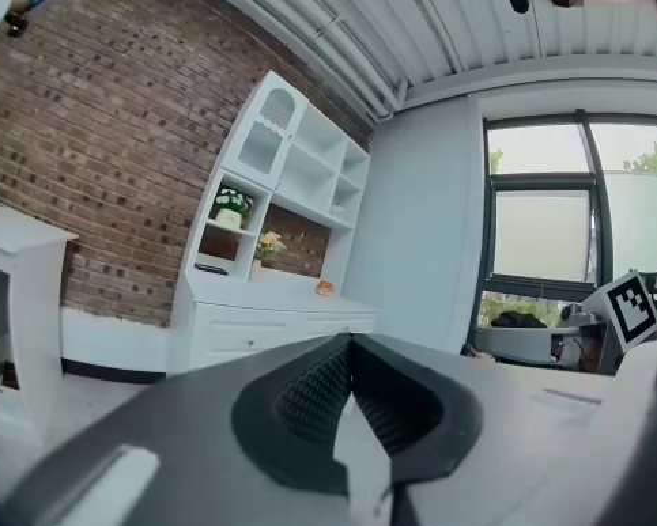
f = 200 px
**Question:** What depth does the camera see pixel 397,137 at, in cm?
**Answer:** 180 centimeters

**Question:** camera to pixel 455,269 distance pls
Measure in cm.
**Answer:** 126 centimeters

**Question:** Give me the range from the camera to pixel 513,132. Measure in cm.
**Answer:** 123 centimeters

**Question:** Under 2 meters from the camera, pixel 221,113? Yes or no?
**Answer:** yes

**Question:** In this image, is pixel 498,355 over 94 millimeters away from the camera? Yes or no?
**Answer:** yes

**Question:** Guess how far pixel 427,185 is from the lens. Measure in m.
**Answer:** 1.50 meters

